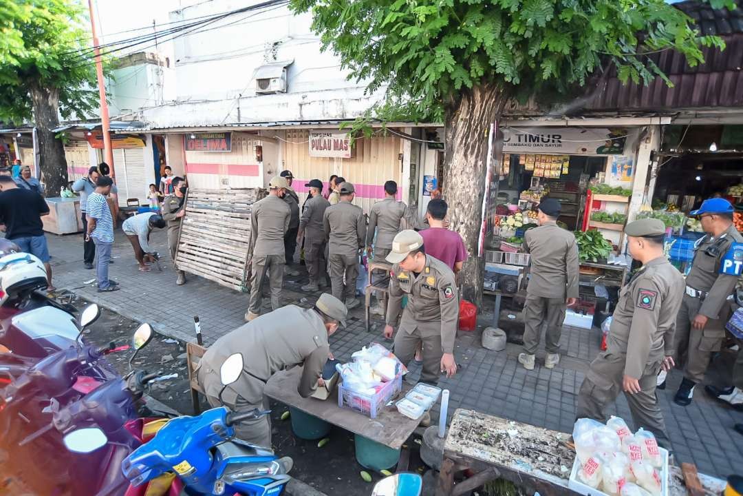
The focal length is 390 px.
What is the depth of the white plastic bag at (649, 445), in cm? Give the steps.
Endpoints: (640, 428), (657, 467)
Actual size ≈ 26.6 cm
Apparent size = √((657 - 640)² + (467 - 428)²) = 43 px
Distance from the camera = focal length · actual size / apparent size = 390 · 26.6 / 43 = 241.3 cm
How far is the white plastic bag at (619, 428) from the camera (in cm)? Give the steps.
Endpoints: (611, 416), (630, 436)
Actual size ≈ 18.9 cm
Apparent size = √((630 - 611)² + (436 - 416)²) = 28 px
Distance from the camera = focal length · actual size / apparent size = 390 · 18.9 / 28 = 263.2 cm
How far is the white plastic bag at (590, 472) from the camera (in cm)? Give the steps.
Endpoints: (593, 455), (593, 488)
Actual size ≈ 19.8 cm
Apparent size = 488 - 455 = 33 px
Distance from the camera = focal length · actual size / apparent size = 390 · 19.8 / 33 = 234.0 cm
